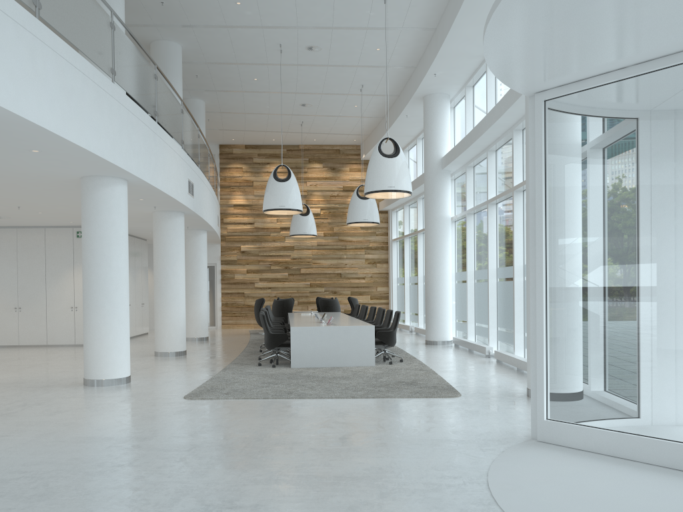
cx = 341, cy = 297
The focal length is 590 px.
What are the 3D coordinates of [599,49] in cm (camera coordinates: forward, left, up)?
(432, -188, 181)

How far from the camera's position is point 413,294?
19684mm

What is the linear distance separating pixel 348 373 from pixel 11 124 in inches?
231

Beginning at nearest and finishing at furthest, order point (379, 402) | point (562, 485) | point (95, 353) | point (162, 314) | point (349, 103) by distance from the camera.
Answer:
point (562, 485), point (379, 402), point (95, 353), point (162, 314), point (349, 103)

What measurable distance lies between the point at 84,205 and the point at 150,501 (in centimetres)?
608

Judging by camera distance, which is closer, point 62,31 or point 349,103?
point 62,31

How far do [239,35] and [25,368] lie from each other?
784cm

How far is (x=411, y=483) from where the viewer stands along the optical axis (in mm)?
4216

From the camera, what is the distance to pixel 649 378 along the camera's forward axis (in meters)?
4.62

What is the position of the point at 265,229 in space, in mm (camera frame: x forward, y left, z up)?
(21561, 2760, 2454)

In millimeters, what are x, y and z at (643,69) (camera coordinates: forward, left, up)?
(4581, -2338, 1766)

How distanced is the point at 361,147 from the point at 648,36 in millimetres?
17883

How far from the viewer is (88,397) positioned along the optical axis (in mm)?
7850

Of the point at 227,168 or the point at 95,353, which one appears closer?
the point at 95,353

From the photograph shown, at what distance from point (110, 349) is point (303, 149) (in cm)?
1442

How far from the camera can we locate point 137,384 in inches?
350

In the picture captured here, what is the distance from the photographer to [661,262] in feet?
14.9

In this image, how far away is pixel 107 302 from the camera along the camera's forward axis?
8.72m

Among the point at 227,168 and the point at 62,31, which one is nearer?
the point at 62,31

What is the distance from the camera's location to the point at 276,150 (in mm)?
21565

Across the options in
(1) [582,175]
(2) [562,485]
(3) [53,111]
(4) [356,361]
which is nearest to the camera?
(2) [562,485]

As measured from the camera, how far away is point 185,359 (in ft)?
39.8

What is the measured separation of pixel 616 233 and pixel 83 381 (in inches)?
310
